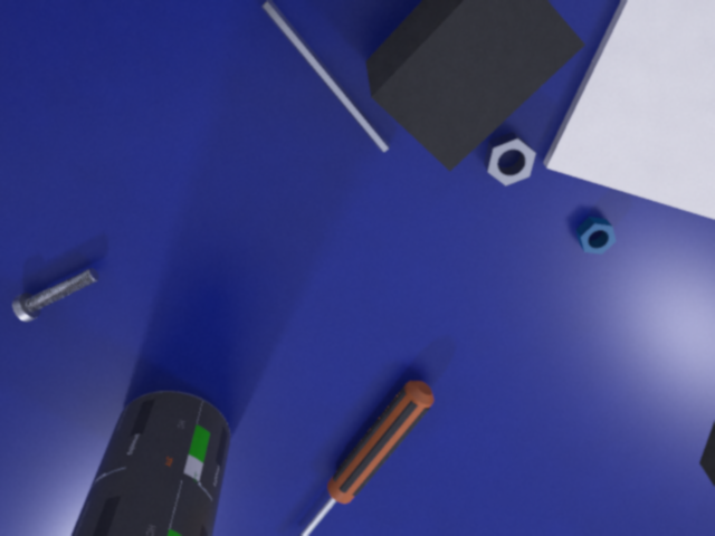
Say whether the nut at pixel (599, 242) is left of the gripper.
nope
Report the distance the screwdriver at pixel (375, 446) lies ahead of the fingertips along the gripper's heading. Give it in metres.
0.165 metres
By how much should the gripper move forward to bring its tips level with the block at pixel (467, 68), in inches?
5.1 inches
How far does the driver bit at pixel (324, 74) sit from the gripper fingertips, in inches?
6.8 inches
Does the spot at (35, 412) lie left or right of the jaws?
left
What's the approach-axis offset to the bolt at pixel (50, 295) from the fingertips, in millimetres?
169 millimetres
